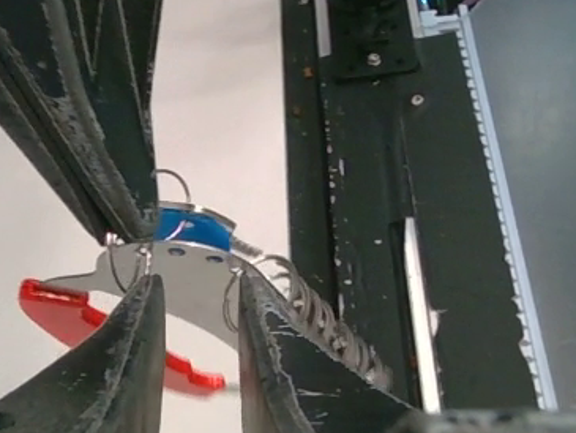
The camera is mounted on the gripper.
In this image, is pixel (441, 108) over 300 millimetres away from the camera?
Yes
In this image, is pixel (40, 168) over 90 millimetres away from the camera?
Yes
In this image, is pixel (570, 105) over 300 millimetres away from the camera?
Yes
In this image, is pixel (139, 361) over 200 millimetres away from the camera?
No
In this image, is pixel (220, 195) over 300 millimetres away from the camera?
Yes
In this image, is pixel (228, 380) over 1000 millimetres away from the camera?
No
